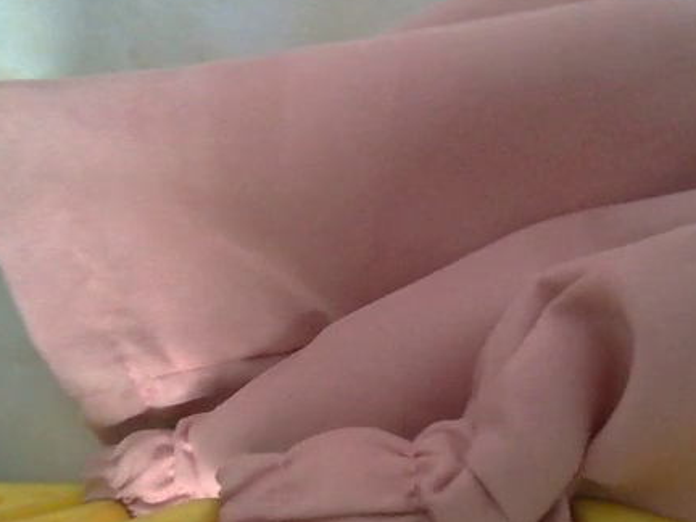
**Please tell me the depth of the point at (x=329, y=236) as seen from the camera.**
~11.3 centimeters

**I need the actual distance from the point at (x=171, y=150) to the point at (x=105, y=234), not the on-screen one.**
~2.1 centimeters

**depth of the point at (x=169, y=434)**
~12.5 centimeters

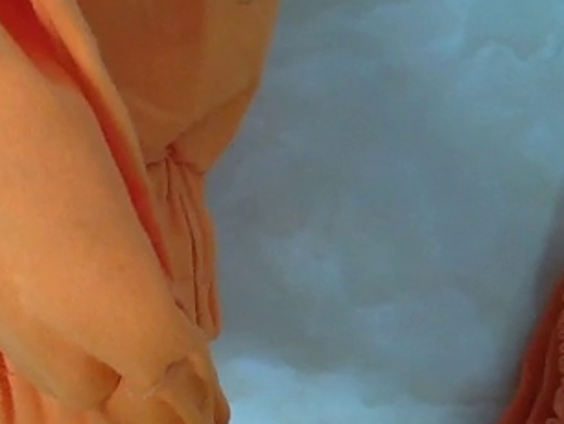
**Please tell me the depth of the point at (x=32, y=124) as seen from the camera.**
~7.8 centimeters

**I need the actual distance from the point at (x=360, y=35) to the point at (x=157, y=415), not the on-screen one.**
~13.7 centimeters

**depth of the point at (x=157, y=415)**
~8.1 centimeters

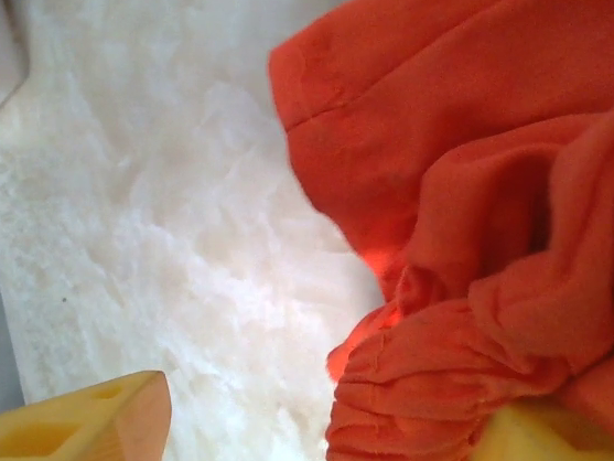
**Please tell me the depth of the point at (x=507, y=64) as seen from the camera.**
~7.6 centimeters

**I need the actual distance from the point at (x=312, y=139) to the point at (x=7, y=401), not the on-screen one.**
~65.2 centimeters

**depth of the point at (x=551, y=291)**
~6.1 centimeters

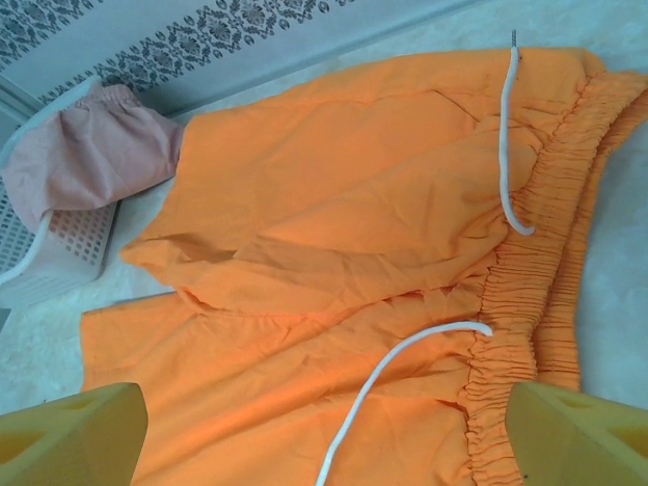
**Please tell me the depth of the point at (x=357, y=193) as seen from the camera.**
~33.3 centimeters

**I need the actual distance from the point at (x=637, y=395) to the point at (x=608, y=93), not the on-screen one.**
~18.9 centimeters

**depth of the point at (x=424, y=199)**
~30.7 centimeters

